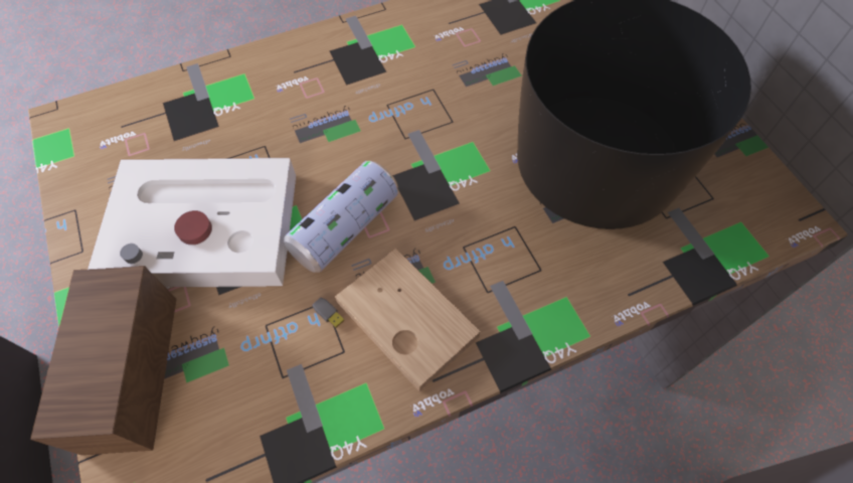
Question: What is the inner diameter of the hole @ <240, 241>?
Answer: 0.027 m

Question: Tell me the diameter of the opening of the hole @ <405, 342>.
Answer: 0.026 m

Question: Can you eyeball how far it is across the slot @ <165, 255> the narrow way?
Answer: 0.009 m

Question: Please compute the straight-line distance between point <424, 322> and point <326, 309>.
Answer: 0.105 m

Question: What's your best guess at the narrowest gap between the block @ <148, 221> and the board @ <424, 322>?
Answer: 0.064 m

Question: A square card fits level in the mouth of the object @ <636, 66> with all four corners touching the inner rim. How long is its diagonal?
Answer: 0.218 m

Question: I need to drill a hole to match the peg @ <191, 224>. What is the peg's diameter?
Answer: 0.037 m

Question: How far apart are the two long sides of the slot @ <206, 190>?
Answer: 0.032 m

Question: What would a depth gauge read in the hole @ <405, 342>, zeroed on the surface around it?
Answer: 0.008 m

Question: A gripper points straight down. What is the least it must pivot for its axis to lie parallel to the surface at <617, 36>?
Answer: 4°

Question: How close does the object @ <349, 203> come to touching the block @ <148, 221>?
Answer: 0.004 m

